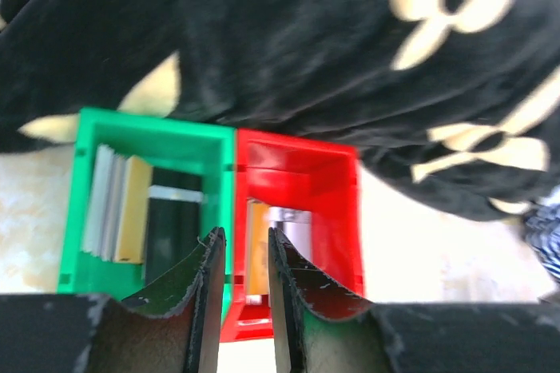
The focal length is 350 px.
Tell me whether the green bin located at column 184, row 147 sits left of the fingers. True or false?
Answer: True.
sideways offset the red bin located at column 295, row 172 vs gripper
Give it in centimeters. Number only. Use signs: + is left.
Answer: -5.4
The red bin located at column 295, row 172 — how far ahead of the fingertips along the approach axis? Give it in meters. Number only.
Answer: 0.181
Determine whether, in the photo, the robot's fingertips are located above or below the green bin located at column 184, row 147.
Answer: Below.
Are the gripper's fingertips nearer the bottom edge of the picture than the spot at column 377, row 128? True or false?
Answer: True.
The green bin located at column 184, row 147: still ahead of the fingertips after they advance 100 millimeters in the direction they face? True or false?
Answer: True.
